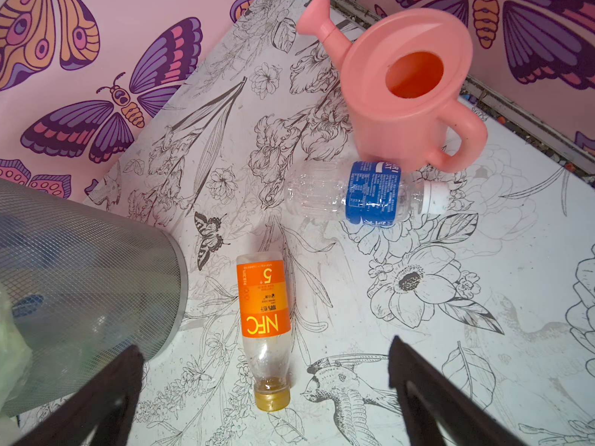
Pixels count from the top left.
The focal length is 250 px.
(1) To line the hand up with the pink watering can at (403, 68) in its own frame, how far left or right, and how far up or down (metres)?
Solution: right 0.114 metres, up 0.097 metres
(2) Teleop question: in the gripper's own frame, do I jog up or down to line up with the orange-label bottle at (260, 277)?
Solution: down
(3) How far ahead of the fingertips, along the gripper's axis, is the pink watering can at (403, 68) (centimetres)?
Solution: 18.0 centimetres
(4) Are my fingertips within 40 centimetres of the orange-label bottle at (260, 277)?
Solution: yes
